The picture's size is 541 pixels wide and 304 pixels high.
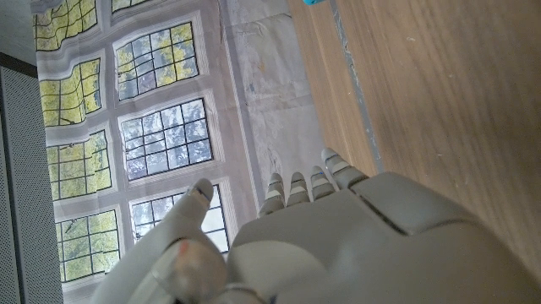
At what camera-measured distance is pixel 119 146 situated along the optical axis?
564 millimetres

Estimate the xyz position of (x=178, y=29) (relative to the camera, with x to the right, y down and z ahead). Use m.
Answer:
(-0.261, -0.349, 0.562)

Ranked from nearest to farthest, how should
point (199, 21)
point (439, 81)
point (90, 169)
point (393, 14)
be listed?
1. point (439, 81)
2. point (393, 14)
3. point (199, 21)
4. point (90, 169)

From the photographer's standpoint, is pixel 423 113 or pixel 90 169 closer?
pixel 423 113

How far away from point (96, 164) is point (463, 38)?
802 mm

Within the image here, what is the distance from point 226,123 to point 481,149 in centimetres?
47.5

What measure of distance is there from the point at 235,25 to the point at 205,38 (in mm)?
92

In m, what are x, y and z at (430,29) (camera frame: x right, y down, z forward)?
(0.110, -0.079, 0.126)

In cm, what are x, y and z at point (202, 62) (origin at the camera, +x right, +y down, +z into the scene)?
(-18.3, -24.8, 54.0)

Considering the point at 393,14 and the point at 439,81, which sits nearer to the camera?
the point at 439,81

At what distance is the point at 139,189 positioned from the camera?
1.765 feet

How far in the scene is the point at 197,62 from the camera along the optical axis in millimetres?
542

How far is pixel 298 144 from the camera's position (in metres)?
0.50

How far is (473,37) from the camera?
4.04 inches

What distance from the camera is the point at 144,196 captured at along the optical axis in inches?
20.96

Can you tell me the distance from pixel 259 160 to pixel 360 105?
29.5cm

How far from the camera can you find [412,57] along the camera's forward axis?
0.478 ft

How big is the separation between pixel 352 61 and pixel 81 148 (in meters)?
0.83

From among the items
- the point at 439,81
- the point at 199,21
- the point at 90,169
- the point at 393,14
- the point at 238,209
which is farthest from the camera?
the point at 90,169

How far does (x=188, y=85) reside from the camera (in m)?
0.54

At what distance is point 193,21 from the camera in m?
0.56

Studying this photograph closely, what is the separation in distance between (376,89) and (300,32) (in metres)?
0.35

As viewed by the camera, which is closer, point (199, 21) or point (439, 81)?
point (439, 81)
